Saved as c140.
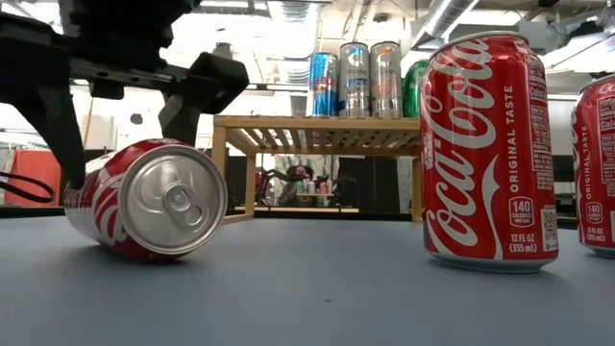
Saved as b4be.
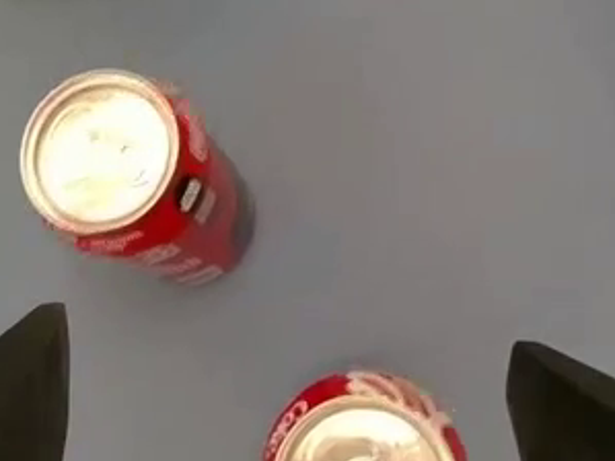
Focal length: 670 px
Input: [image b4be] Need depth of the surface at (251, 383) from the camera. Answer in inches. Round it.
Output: 12
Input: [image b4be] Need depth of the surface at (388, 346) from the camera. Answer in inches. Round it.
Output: 12
